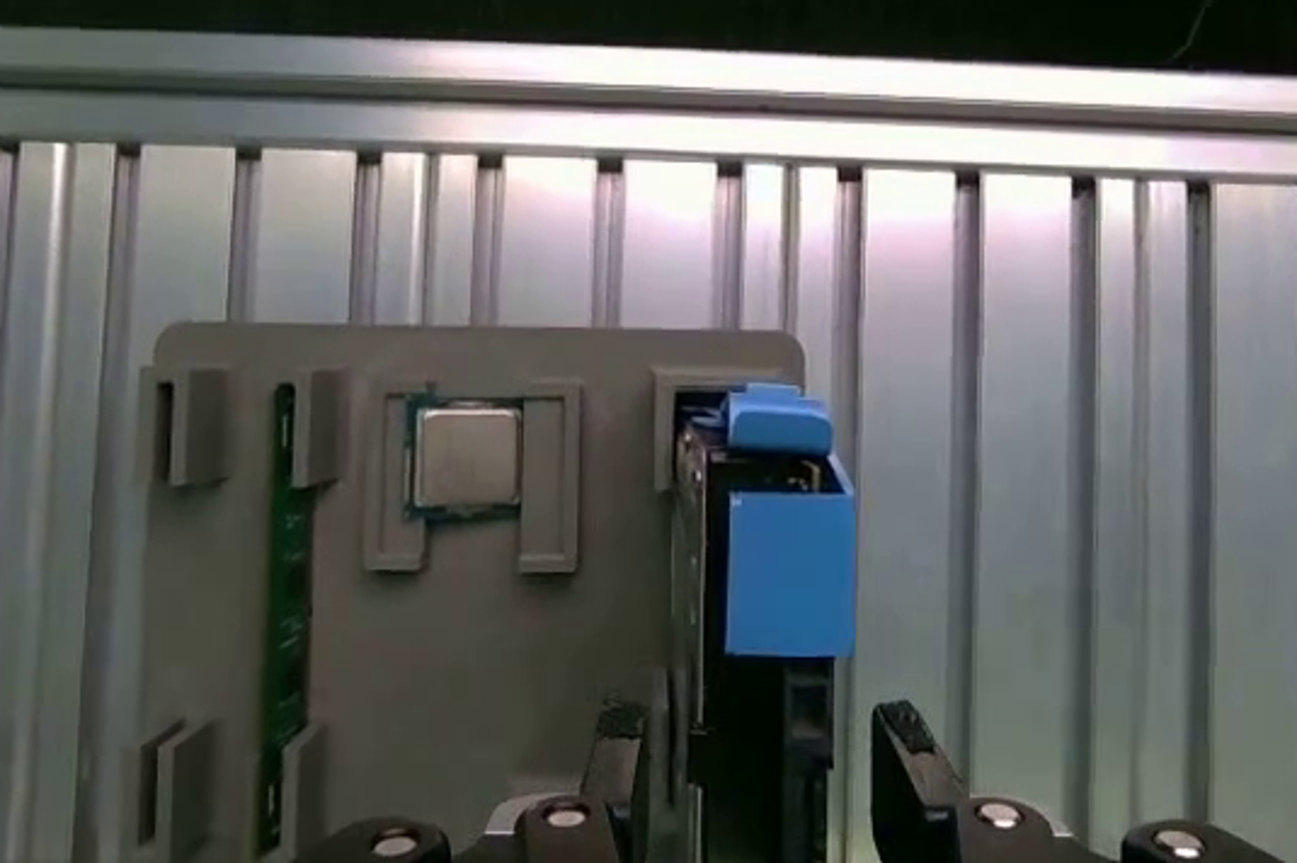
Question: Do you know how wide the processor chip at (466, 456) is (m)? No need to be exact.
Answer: approximately 0.03 m

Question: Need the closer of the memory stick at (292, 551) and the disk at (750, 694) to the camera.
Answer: the disk

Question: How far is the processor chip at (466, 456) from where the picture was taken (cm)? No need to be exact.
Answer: approximately 29 cm

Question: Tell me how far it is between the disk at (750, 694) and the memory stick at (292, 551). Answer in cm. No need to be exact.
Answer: approximately 18 cm

